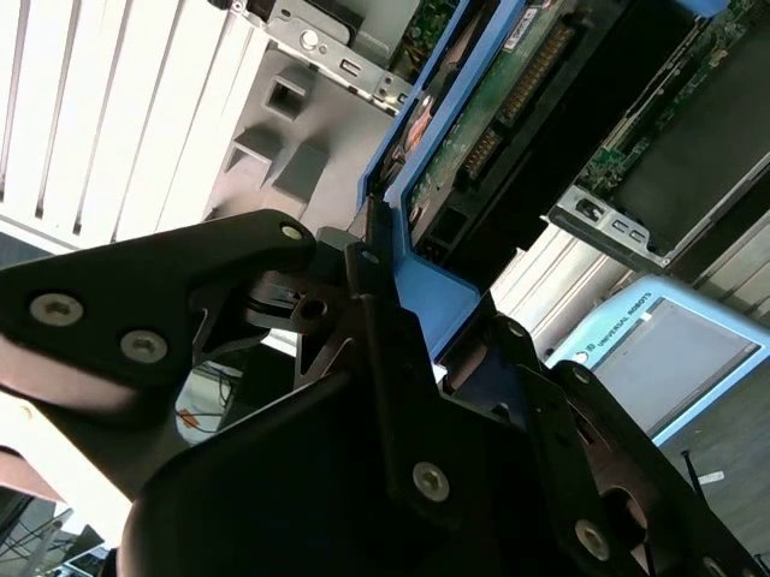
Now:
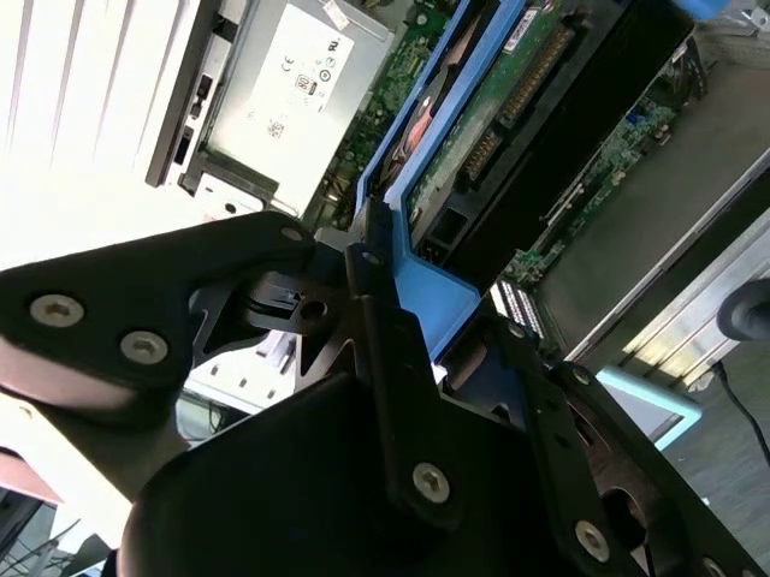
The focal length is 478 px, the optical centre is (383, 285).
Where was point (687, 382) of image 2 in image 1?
[762, 311]
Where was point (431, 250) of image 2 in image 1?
moved
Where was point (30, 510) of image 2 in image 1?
hidden
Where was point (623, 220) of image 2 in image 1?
[734, 96]
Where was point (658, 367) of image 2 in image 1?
[732, 293]
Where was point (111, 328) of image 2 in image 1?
on the gripper
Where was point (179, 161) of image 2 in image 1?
out of view
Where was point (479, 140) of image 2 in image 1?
moved
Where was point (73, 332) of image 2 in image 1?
on the gripper
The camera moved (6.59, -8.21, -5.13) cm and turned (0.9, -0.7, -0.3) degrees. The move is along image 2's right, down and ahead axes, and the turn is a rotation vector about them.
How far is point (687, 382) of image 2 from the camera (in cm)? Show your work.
Same point in image 1: (762, 311)
Lens distortion: small
Without the rotation = (762, 311) rotated by (-0.9, 0.7, 0.3) degrees = (772, 321)
Parallax in x = 772 - 687 = 85 px
Pixels from centre = 772 - 383 = 389 px
Depth = (focal length * move right - pixels from centre * move ahead) / parallax = (478 * 6.59 - 389 * (-5.13)) / 85 = (3150.02 - (-1995.57)) / 85 = 5145.59 / 85 = 60.5 cm
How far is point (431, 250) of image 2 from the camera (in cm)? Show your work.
Same point in image 1: it moved, so can't triangulate
Estimated depth: about 13.5 cm
